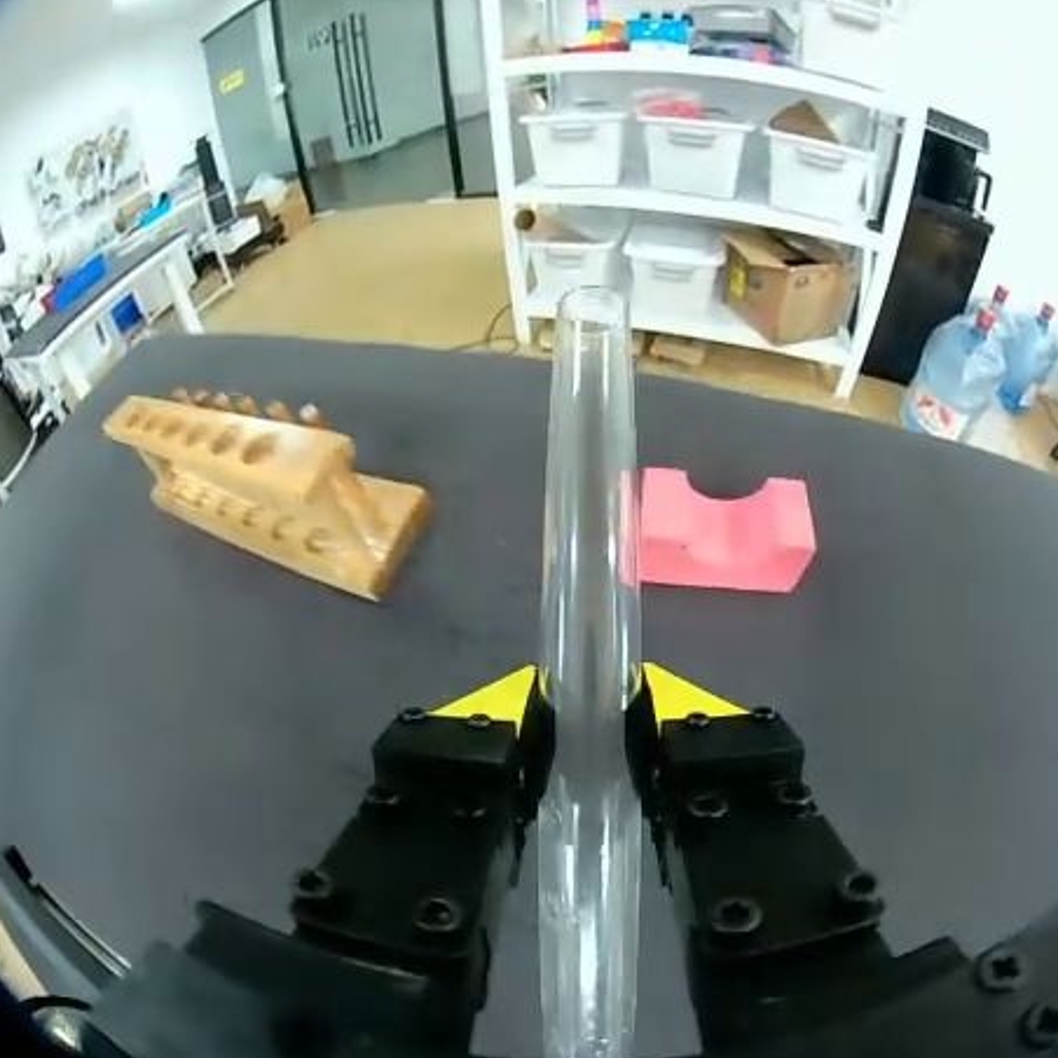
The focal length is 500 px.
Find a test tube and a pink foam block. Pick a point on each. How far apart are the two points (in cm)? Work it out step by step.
Test tube: pixel (593, 602), depth ~ 11.0 cm
Pink foam block: pixel (717, 544), depth ~ 22.8 cm
Difference across the image ~ 5.5 cm
Depth difference = 22.8 - 11.0 = 11.8 cm
Distance = sqrt(difference across the image**2 + depth difference**2) = sqrt(5.5**2 + 11.8**2) = 13.0 cm
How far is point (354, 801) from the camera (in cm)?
16.7
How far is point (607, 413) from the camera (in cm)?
12.4
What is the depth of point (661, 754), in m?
0.08
